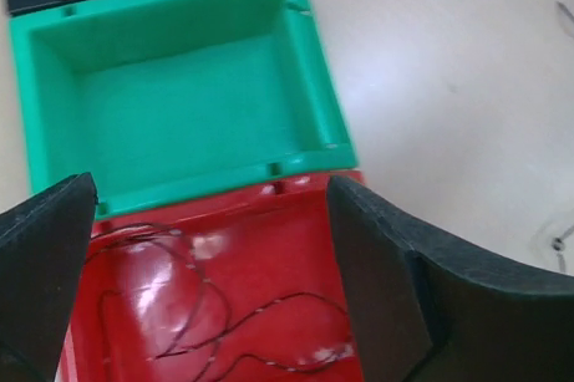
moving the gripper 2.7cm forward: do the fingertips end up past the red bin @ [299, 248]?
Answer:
no
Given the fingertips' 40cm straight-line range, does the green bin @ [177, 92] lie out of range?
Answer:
no
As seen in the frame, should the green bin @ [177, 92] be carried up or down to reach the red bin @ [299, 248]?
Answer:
down
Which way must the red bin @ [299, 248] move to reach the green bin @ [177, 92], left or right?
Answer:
left
